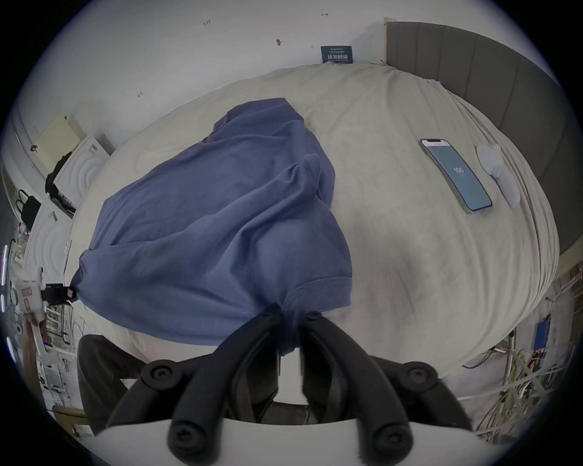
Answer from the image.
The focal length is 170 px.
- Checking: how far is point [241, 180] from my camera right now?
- 219mm
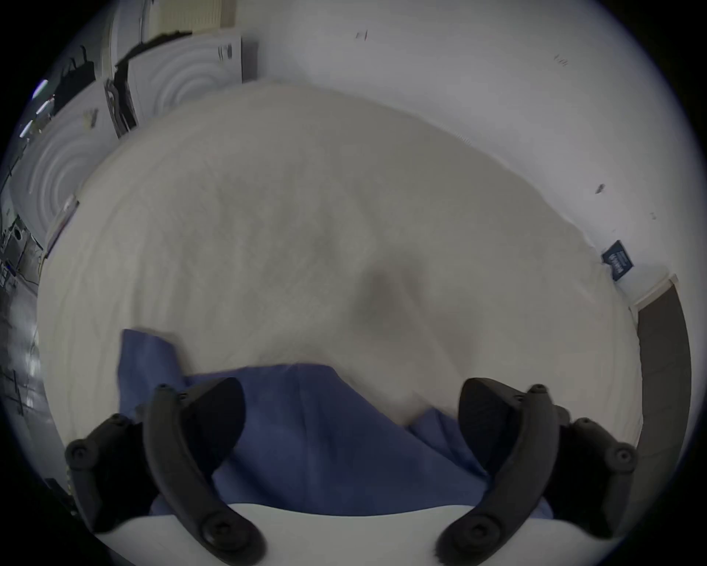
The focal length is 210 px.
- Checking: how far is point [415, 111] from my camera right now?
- 454mm
